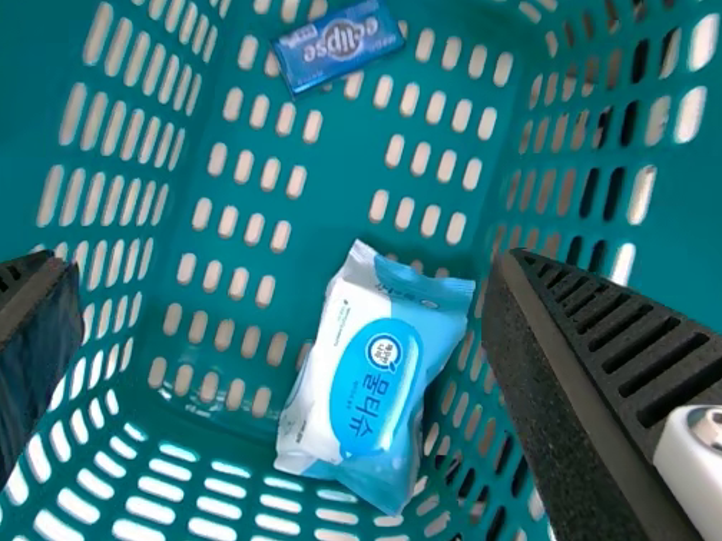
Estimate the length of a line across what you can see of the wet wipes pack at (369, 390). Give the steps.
Real size ≈ 13.3 cm
Edge pixels: (337, 480), (414, 269)
Apparent size = √((414 - 337)² + (480 - 269)²) = 225 px
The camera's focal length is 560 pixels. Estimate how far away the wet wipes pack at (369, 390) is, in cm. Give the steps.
Depth = focal length × real size / apparent size = 560 × 13.3 / 225 = 33.1 cm
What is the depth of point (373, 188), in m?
0.36
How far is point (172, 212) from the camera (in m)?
0.34
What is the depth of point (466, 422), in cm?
30.6
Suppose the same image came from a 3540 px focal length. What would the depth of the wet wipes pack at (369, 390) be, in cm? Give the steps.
Depth = focal length × real size / apparent size = 3540 × 13.3 / 225 = 209.3 cm
